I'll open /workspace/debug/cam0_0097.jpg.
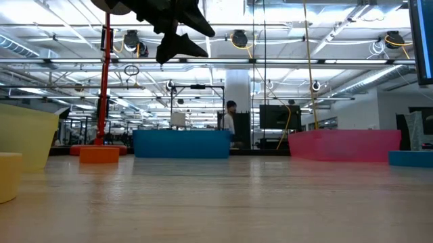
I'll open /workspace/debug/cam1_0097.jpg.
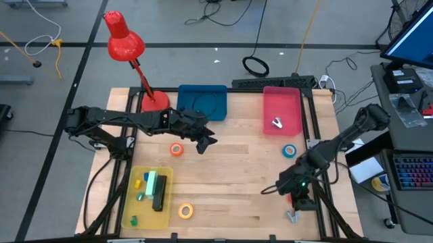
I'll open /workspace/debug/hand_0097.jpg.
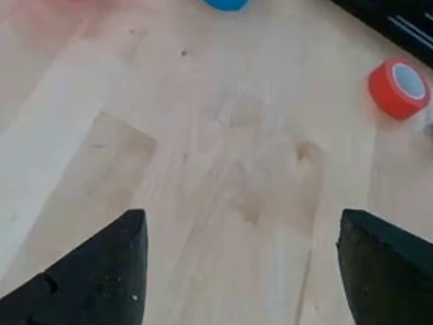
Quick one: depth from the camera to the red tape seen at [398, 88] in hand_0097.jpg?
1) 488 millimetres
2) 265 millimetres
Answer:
1
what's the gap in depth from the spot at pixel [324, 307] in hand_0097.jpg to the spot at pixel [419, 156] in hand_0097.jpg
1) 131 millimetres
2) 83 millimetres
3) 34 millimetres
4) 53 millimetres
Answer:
1
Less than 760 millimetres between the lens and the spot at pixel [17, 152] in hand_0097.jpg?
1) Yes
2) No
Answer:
1
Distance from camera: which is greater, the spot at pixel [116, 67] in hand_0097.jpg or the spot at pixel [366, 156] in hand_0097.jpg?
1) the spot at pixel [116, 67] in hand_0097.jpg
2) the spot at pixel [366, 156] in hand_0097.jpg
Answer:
2
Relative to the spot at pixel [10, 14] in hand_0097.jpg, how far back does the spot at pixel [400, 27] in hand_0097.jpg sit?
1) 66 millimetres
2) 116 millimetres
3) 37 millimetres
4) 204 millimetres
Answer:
4
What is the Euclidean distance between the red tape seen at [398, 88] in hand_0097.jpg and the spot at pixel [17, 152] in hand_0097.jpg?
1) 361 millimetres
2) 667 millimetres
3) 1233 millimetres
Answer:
1
